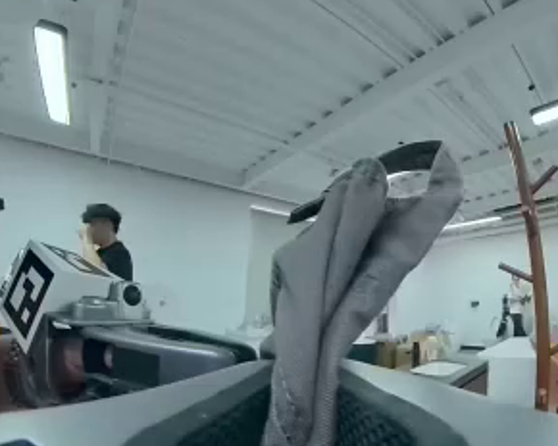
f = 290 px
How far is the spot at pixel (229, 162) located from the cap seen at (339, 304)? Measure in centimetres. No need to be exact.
417 cm
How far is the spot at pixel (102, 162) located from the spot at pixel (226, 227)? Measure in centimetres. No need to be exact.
196 cm
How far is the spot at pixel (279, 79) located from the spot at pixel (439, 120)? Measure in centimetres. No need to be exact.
181 cm
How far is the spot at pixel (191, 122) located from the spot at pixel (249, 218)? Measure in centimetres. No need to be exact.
177 cm
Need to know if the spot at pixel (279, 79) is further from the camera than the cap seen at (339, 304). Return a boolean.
true
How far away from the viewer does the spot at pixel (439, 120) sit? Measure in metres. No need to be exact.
2.82 m
